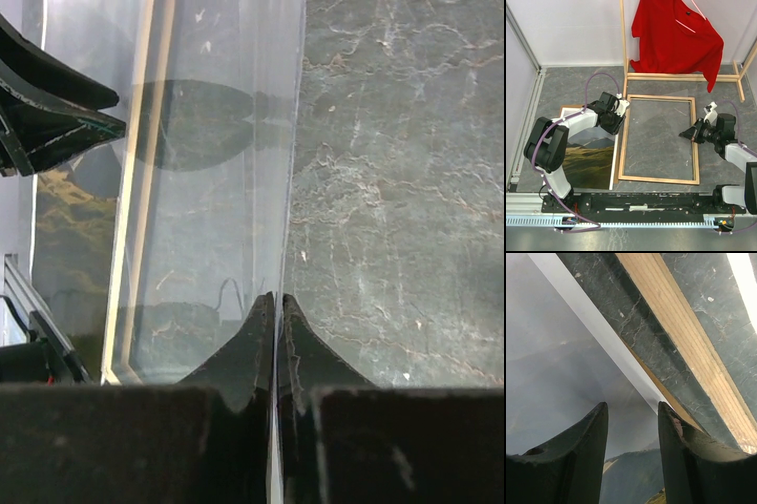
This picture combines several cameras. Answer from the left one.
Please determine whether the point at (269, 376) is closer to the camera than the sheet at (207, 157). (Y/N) Y
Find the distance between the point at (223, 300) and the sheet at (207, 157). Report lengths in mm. The vector from the point at (223, 300) to the sheet at (207, 157) has a length of 95mm.
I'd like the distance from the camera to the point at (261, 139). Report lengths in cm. Relative to the camera, the point at (261, 139) sits at a depth of 26.3cm.
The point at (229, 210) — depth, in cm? From where the picture was taken, the point at (229, 210) is about 28.9cm away.
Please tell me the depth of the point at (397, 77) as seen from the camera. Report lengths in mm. The distance from the camera to the point at (397, 77) is 189mm.
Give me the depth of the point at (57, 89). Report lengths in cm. Along the camera's viewing axis, the point at (57, 89) is 35.6cm out.
